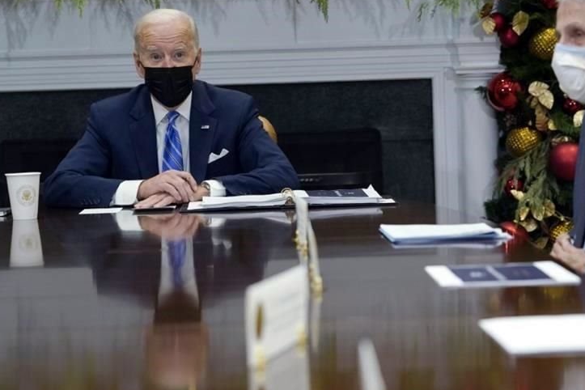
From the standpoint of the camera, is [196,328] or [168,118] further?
[168,118]

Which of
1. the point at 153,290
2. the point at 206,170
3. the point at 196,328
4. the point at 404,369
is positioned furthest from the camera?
the point at 206,170

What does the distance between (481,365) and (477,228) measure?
1847mm

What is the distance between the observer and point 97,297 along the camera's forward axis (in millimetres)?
2996

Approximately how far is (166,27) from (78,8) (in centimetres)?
221

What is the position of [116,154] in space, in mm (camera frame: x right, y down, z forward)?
(-518, -118, 6381)

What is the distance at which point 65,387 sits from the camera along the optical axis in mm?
2075

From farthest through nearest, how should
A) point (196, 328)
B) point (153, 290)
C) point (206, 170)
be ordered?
1. point (206, 170)
2. point (153, 290)
3. point (196, 328)

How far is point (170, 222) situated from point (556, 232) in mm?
3718

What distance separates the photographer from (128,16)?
29.1 feet

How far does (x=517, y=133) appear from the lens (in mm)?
8616

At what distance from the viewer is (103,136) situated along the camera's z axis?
640 cm

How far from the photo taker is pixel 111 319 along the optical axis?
2.69m

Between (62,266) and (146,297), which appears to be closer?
(146,297)

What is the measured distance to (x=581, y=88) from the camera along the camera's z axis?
4.38 metres

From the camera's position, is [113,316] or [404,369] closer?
[404,369]

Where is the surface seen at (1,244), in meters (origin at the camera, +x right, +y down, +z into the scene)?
(-0.58, 0.10, 4.34)

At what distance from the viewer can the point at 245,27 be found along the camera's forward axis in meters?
8.90

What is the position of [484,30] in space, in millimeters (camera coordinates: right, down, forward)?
(773, -664, 8737)

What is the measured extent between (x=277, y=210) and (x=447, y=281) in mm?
2224

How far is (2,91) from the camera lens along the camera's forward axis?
900cm

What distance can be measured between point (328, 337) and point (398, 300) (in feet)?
1.34

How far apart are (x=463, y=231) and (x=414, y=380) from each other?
1.90 m
